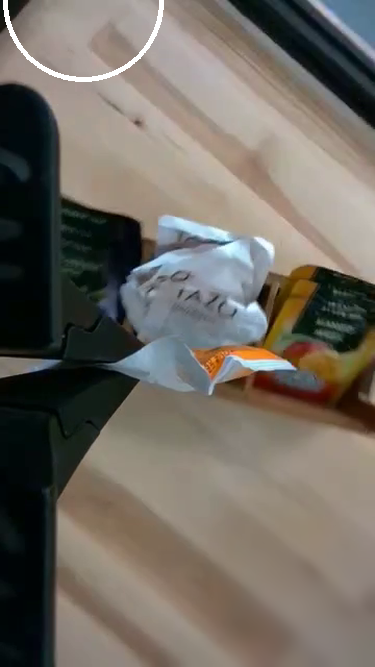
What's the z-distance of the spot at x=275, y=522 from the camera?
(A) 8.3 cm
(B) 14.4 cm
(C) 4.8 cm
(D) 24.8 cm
D
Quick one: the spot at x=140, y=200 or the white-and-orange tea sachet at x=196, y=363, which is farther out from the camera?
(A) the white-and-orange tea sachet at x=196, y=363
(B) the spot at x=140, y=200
B
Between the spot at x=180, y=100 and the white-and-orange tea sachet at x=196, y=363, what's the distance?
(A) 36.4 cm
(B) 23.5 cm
B
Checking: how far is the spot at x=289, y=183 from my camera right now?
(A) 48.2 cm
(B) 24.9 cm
B
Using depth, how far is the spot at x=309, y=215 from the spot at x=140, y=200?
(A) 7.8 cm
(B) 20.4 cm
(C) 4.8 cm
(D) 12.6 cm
D
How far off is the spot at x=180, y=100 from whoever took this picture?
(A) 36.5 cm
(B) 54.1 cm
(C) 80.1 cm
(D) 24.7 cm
D
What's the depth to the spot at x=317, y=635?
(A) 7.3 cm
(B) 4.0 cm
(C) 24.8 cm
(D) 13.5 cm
C
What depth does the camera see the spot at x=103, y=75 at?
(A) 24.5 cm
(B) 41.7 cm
A
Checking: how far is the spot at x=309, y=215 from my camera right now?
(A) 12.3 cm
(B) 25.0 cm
B
